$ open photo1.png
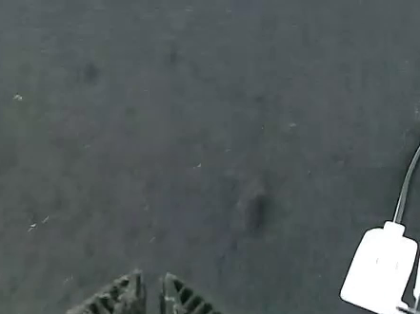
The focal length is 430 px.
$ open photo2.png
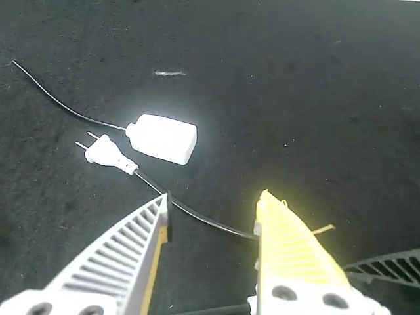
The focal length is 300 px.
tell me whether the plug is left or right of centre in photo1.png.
right

